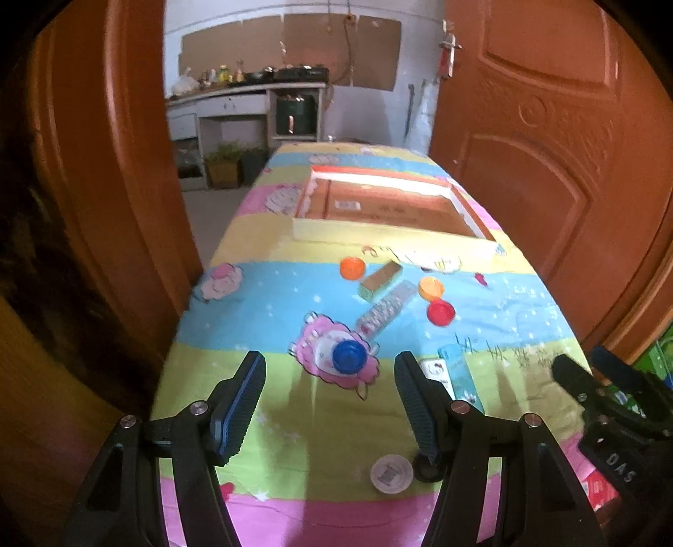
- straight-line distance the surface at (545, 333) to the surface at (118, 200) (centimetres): 47.6
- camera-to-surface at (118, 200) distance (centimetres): 14.3
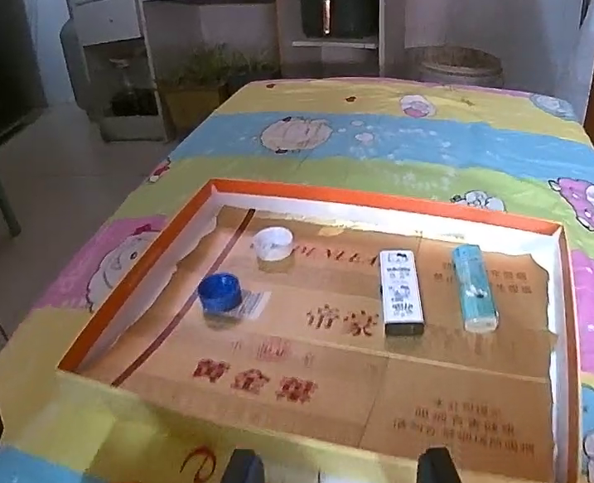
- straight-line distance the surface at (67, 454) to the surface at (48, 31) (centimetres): 278.0
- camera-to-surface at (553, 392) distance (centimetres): 26.6
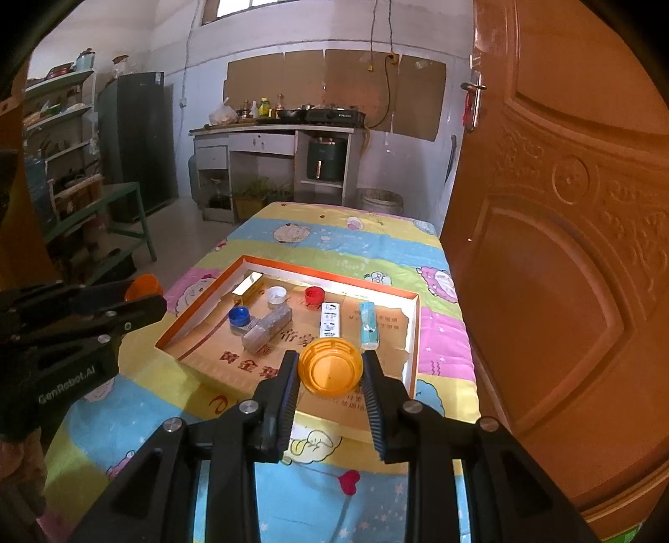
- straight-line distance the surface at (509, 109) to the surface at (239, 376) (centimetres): 74.4
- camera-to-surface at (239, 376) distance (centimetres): 26.0
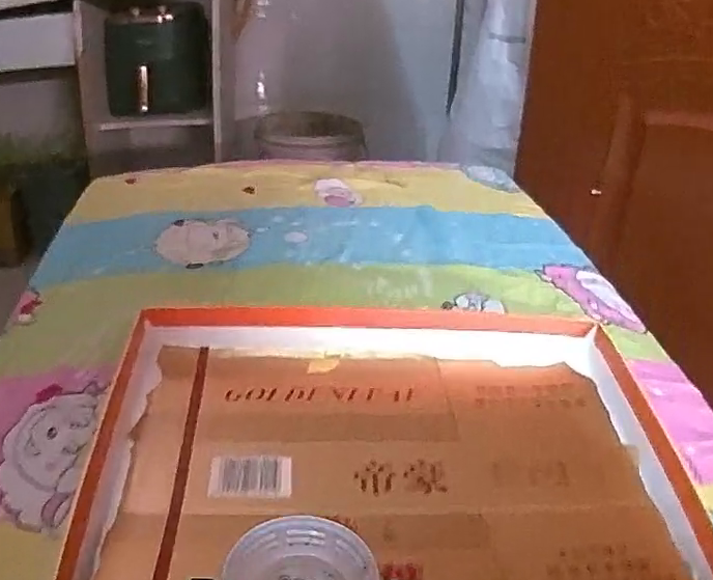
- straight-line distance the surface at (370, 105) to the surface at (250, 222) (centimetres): 150.3
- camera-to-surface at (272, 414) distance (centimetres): 35.4
